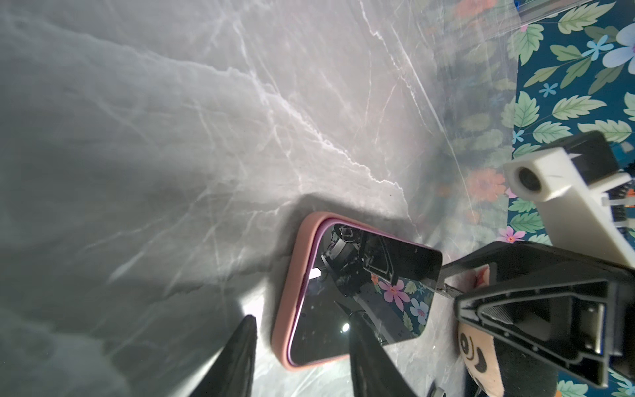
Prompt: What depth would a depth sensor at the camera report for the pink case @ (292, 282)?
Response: 0.109 m

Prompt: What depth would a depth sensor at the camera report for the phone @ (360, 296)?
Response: 0.131 m

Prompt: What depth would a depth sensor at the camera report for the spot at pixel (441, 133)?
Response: 0.237 m

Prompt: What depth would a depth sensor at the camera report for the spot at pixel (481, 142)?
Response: 0.345 m

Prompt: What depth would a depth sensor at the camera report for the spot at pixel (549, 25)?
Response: 0.490 m

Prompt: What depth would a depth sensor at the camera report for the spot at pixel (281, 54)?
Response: 0.105 m

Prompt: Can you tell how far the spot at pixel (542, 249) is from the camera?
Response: 0.170 m

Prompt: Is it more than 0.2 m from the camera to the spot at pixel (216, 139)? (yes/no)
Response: no

